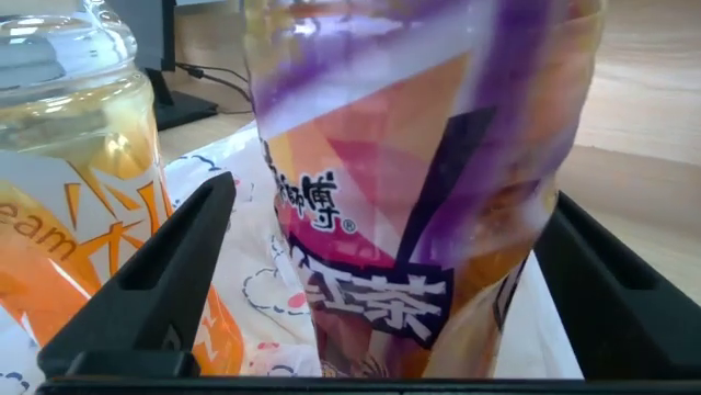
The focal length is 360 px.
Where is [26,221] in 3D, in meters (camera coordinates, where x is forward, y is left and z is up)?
(0.088, 0.079, -0.006)

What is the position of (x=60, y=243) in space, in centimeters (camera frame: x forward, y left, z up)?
(9.4, 7.6, -1.3)

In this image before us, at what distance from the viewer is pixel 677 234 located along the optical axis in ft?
0.817

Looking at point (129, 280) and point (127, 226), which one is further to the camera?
point (127, 226)

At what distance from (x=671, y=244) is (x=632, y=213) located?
0.038m

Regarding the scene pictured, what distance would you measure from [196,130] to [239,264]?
395 millimetres

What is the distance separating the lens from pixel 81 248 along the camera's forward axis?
0.320ft

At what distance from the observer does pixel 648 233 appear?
0.828 ft

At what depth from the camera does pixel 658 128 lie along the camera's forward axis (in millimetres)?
329

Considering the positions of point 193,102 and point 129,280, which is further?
point 193,102

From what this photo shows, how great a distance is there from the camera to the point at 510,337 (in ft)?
0.516

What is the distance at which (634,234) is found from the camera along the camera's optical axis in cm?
25.2

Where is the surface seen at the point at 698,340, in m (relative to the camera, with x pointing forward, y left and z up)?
(0.062, -0.062, -0.026)

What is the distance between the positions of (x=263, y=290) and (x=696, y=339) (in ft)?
0.609

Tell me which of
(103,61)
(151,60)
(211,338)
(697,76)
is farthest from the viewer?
(151,60)

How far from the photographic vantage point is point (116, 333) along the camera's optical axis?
0.062 meters

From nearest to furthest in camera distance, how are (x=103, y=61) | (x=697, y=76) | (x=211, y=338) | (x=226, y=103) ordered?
(x=103, y=61)
(x=211, y=338)
(x=697, y=76)
(x=226, y=103)

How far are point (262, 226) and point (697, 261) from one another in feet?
0.915

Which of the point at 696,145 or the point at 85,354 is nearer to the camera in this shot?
the point at 85,354

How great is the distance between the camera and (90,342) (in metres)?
0.060

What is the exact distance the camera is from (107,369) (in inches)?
2.23

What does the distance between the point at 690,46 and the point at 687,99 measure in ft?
0.143

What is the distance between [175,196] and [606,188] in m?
0.337
